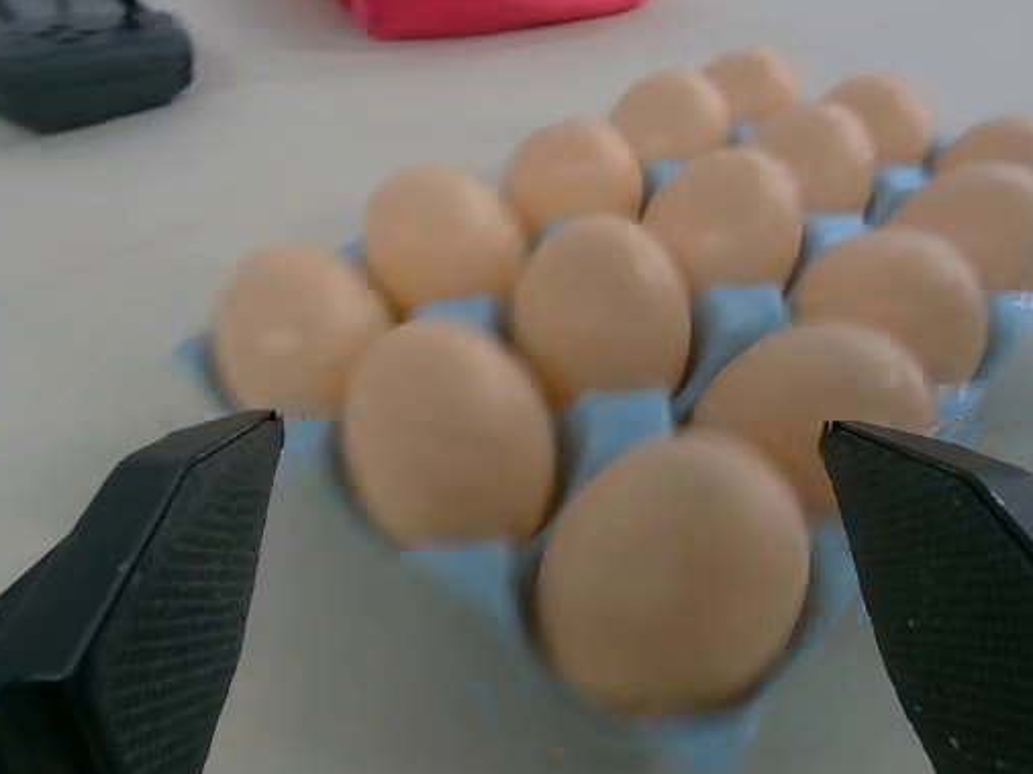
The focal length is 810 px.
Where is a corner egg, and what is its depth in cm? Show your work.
Pixel: (674, 568)
Opposite edges: (672, 438), (672, 711)
Size in the image = 711 - 438 = 273 px
Actual size: about 3.9 cm
Depth = focal length * actual size / size in the image = 810 * 3.9 / 273 = 11.6 cm
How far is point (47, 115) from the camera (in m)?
0.343
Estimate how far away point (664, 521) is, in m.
0.110
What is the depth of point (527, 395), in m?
0.143
